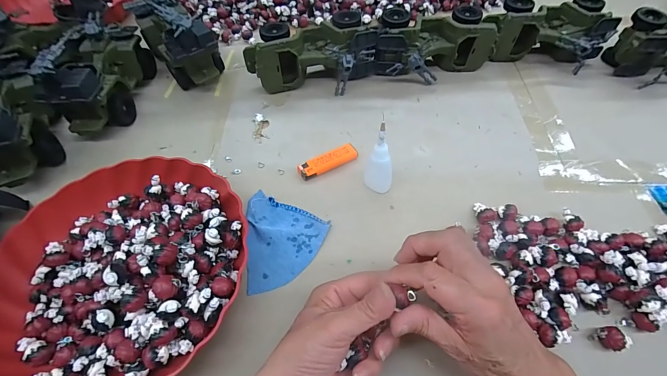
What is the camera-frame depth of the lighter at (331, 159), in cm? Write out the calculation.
Edge pixels: (299, 174), (355, 149)
Real size across the view: about 8.0 cm
Apparent size = sqrt((355 - 299)^2 + (174 - 149)^2) = 61 px
Focal length: about 320 px
Depth = focal length * real size / apparent size = 320 * 8.0 / 61 = 42.0 cm
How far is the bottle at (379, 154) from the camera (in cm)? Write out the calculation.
Edge pixels: (384, 113), (384, 193)
Real size across the view: about 9.2 cm
Apparent size = 193 - 113 = 80 px
Depth = focal length * real size / apparent size = 320 * 9.2 / 80 = 36.8 cm
